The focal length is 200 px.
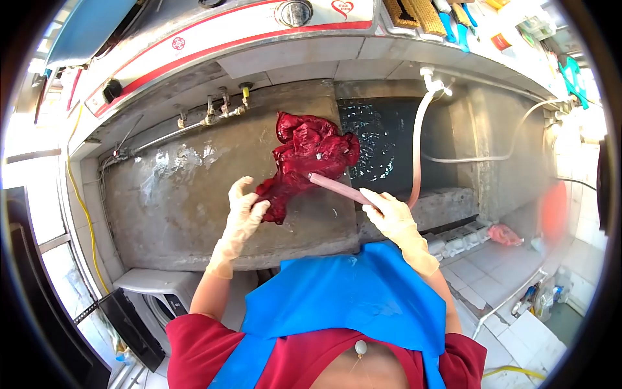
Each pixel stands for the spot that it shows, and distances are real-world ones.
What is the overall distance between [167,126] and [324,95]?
0.591 m

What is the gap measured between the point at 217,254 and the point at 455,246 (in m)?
1.557

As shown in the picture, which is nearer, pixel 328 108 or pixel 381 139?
pixel 328 108

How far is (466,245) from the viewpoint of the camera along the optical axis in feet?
3.778

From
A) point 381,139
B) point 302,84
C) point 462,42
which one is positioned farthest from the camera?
point 381,139

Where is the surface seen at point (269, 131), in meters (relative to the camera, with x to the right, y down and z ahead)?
(-0.126, -0.177, 0.613)

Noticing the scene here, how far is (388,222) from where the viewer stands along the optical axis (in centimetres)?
37.7

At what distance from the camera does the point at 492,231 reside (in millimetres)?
1120

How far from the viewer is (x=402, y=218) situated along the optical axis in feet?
1.184

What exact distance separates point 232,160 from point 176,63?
0.383 meters

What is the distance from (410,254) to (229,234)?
14.73 inches

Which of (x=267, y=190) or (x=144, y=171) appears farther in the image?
(x=144, y=171)

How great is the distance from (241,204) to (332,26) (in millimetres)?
386

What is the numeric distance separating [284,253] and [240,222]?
0.297m

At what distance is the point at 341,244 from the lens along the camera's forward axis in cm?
64.0

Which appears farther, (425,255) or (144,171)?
(144,171)

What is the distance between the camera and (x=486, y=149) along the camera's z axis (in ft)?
1.969

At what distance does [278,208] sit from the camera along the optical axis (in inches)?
18.74

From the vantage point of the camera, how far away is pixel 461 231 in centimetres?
130.1

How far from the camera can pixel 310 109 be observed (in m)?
0.600

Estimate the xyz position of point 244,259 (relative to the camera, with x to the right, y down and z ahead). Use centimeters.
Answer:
(-22.3, 25.1, 63.1)

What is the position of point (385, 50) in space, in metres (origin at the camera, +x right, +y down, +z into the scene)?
(0.174, -0.310, 0.352)

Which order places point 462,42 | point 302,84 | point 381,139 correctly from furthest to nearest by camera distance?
point 381,139, point 302,84, point 462,42
